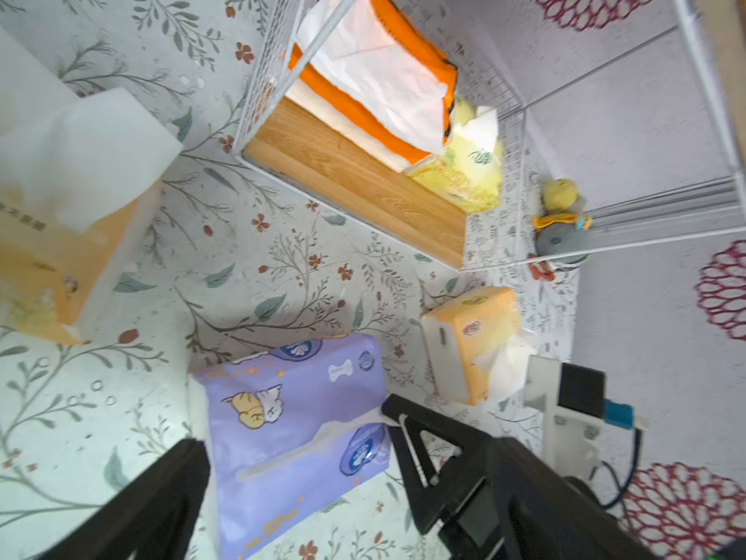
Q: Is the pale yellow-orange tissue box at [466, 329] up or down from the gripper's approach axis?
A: down
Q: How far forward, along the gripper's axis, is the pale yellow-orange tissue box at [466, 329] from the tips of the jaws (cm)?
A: 22
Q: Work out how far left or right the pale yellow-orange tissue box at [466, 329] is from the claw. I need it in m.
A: right: 0.12
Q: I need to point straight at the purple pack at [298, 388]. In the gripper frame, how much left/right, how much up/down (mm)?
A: left: 39; down: 73
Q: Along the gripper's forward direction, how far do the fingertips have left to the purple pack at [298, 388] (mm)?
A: 98
